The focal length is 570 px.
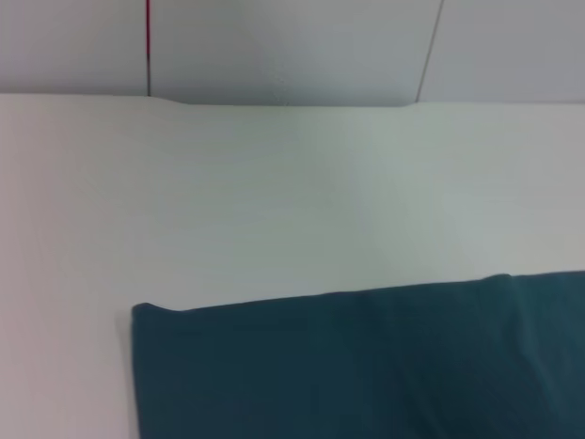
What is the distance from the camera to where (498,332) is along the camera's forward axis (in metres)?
0.440

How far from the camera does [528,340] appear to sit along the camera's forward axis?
0.437m

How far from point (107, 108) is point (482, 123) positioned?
1.635ft

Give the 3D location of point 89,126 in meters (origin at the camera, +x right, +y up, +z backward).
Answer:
(-0.231, 0.106, -0.657)

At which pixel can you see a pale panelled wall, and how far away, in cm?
(293,41), 74.2 cm

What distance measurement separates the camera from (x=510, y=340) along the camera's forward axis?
434 mm

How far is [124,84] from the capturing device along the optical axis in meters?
0.731

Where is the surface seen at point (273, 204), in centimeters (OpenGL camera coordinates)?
(-1.9, 1.5, -56.2)

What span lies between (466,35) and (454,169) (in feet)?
0.782

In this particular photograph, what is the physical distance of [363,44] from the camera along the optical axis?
767 millimetres

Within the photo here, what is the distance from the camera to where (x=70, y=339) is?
0.389 m

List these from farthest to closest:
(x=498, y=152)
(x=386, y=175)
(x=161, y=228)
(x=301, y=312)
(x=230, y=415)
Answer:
(x=498, y=152) > (x=386, y=175) > (x=161, y=228) > (x=301, y=312) > (x=230, y=415)

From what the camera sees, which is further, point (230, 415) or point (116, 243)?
point (116, 243)

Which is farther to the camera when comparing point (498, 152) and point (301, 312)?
point (498, 152)

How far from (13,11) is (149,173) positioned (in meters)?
0.262

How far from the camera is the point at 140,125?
675mm

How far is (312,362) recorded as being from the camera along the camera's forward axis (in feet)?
1.290

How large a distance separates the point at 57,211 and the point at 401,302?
30.8cm
